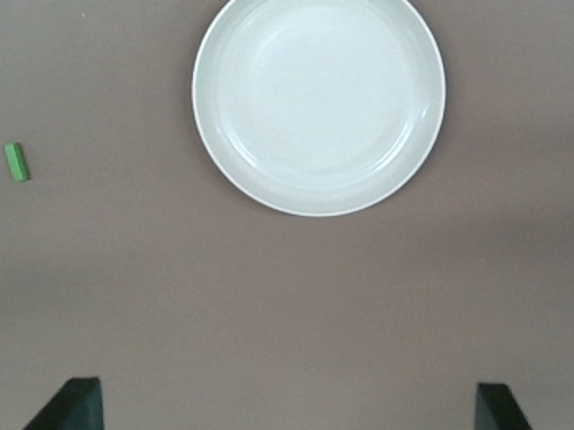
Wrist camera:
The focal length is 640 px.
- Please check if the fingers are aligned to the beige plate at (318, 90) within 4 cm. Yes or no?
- no
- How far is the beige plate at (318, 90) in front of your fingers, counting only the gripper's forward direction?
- 36.4 cm or so.
